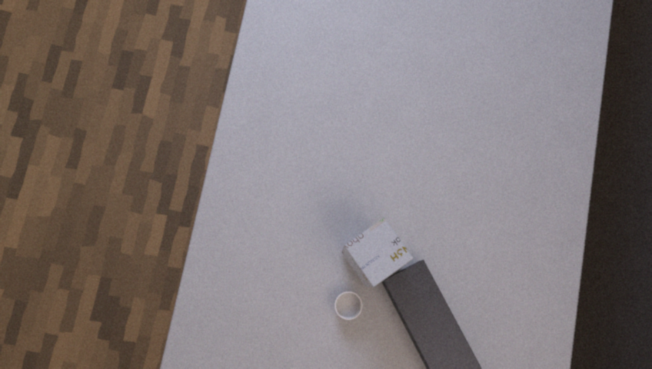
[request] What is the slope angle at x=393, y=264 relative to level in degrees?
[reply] 0°.
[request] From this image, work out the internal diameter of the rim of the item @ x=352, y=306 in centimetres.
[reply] 4 centimetres.
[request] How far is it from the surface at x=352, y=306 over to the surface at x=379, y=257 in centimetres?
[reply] 16 centimetres.
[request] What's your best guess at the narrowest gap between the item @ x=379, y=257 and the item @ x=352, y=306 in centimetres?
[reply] 2 centimetres.
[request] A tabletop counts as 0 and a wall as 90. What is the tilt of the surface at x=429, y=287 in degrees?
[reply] 0°.
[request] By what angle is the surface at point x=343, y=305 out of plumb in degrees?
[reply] 90°.
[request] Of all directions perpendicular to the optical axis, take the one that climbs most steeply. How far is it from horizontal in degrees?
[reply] 10°.
